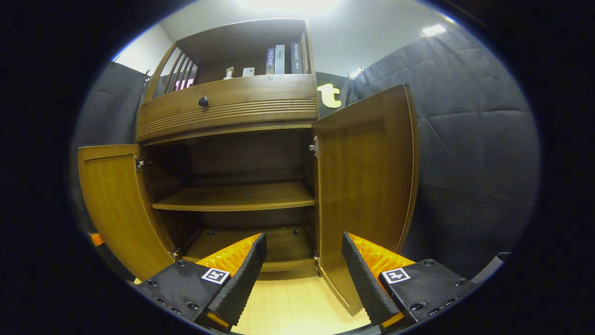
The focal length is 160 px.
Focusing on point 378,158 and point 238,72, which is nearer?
point 378,158

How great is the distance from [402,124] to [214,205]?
469 millimetres

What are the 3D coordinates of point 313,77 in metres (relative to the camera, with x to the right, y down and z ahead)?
(0.039, -0.274, 0.357)

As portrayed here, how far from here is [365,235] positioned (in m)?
0.188

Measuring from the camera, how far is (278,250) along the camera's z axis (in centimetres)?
57.9

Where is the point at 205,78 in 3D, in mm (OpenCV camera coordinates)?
(-507, -546, 618)

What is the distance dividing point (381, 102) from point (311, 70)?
1.079 ft

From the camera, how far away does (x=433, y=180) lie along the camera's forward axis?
58.0 centimetres

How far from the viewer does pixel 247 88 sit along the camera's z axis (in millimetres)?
337

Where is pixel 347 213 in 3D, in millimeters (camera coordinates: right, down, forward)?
(83, 87, 245)

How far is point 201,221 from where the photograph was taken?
705 millimetres

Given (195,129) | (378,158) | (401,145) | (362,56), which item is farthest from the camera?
(362,56)

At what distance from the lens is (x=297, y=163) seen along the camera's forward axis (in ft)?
2.439

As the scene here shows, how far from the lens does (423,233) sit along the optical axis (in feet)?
2.061

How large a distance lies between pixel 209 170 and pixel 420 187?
3.643 ft

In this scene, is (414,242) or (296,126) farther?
(414,242)

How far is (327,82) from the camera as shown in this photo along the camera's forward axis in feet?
3.793

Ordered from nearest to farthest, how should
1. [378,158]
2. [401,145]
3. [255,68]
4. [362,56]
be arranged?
[401,145]
[378,158]
[255,68]
[362,56]

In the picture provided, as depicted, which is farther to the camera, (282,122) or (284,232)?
(284,232)

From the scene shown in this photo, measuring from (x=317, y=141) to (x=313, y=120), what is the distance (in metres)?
0.067

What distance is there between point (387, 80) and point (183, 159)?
1300 mm

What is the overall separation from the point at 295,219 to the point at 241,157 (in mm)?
451

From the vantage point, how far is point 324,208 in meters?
0.357
